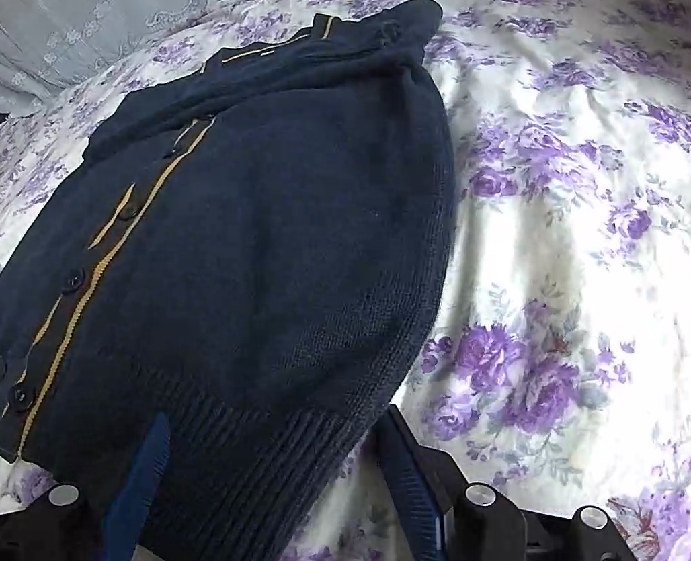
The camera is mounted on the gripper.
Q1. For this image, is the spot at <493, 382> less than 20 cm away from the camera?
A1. Yes

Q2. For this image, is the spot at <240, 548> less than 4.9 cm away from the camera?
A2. No

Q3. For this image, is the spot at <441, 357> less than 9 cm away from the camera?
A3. No

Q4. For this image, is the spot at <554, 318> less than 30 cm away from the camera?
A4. Yes

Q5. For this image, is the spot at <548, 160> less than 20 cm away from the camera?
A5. Yes

